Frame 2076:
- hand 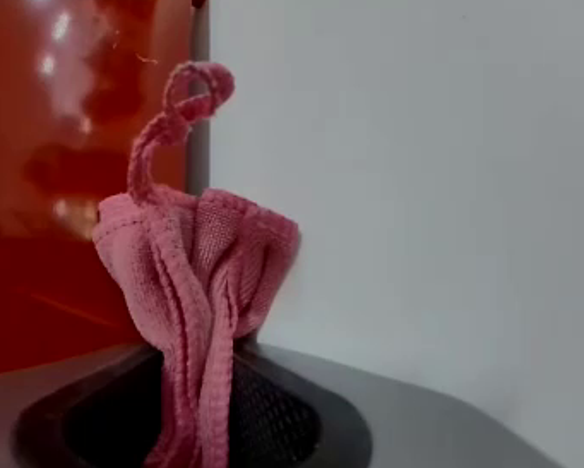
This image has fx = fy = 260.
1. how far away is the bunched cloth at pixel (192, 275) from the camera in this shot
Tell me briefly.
Estimated at 0.093 m.
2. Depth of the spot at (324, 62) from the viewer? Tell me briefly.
Somewhere near 0.093 m.
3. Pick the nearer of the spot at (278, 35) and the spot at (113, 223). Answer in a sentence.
The spot at (113, 223) is closer to the camera.
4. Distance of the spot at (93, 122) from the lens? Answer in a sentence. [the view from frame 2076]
The depth is 0.084 m.
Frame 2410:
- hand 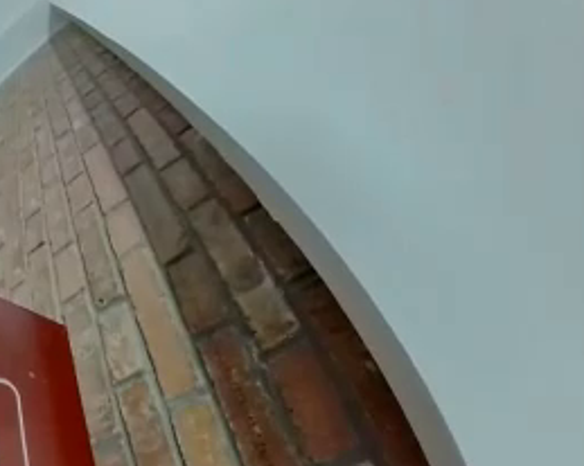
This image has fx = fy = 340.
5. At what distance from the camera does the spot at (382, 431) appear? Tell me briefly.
0.276 m from the camera.
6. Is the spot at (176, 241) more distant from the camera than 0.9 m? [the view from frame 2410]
nope
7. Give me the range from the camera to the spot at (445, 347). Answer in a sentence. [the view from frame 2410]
I'd say 0.178 m.
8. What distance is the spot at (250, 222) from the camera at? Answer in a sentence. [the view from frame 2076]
The depth is 0.102 m.
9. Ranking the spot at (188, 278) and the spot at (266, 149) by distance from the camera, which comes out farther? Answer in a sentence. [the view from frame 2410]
The spot at (188, 278) is further away.
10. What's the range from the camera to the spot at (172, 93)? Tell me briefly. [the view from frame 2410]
Somewhere near 0.447 m.
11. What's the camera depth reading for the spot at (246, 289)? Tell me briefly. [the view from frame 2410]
About 0.388 m from the camera.
